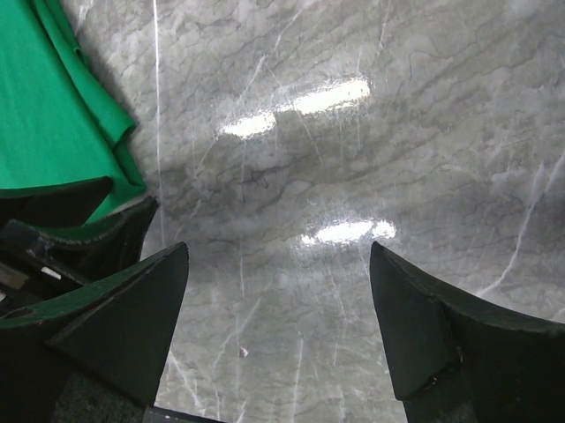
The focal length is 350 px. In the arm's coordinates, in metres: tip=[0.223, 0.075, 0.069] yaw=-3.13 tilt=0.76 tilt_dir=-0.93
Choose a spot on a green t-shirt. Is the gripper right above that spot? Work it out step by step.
Green t-shirt: pixel (64, 128)
Spot straight below the gripper: (332, 216)
Gap right in the image ≈ -0.213 m
Gap up in the image ≈ 0.047 m
Image right, in the arm's axes = (cos(yaw), sin(yaw)) = (cos(-3.13), sin(-3.13)) = (-1.000, -0.012)
Image up, in the arm's axes = (-sin(yaw), cos(yaw)) = (0.012, -1.000)
Move = gap right × image right + gap up × image up = -0.213 × (-1.000, -0.012) + 0.047 × (0.012, -1.000) = (0.214, -0.044) m
New position = tip + move = (0.223, 0.075) + (0.214, -0.044) = (0.437, 0.031) m
Length of the move = √(0.214² + (-0.044)²) = 0.218 m
Lined up (within 0.02 m)? 0.218 ≥ 0.02, so no
